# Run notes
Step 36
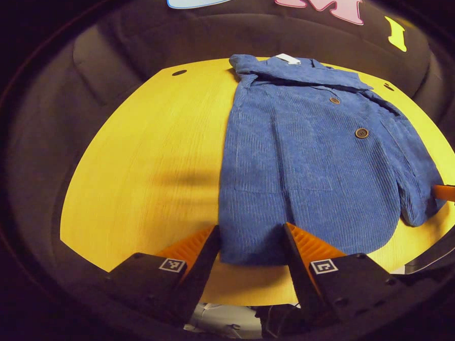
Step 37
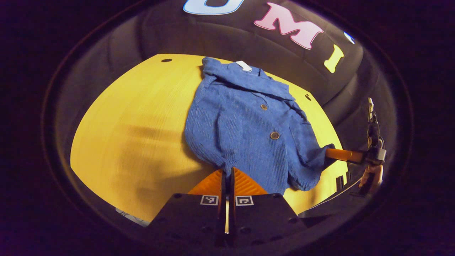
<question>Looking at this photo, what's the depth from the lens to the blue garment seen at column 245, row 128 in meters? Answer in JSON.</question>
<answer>{"value_m": 0.241}</answer>
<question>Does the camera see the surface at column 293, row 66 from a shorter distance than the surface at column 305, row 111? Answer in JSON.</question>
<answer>{"value": false}</answer>
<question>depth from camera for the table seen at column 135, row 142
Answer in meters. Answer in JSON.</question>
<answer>{"value_m": 0.166}</answer>
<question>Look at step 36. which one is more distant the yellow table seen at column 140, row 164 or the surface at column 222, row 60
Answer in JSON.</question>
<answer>{"value": "surface at column 222, row 60"}</answer>
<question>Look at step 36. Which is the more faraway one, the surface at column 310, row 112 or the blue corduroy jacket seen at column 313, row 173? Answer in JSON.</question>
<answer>{"value": "surface at column 310, row 112"}</answer>
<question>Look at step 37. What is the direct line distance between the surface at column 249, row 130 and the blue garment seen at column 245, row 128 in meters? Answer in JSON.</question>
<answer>{"value_m": 0.011}</answer>
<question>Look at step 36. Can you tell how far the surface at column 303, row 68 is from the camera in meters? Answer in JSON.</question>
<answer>{"value_m": 0.360}</answer>
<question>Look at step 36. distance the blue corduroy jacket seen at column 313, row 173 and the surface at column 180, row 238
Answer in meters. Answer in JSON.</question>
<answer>{"value_m": 0.179}</answer>
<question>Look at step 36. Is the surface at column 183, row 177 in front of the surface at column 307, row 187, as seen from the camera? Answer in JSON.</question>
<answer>{"value": false}</answer>
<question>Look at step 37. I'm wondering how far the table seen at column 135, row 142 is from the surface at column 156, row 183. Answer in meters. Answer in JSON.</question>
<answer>{"value_m": 0.100}</answer>
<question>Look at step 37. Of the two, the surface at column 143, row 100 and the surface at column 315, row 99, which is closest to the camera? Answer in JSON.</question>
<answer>{"value": "surface at column 143, row 100"}</answer>
